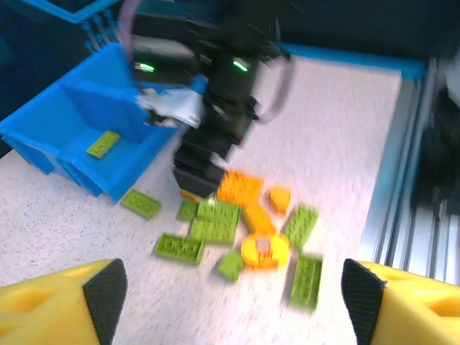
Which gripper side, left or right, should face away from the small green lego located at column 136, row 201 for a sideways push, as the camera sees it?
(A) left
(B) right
B
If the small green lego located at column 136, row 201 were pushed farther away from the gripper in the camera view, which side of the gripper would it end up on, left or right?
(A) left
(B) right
A
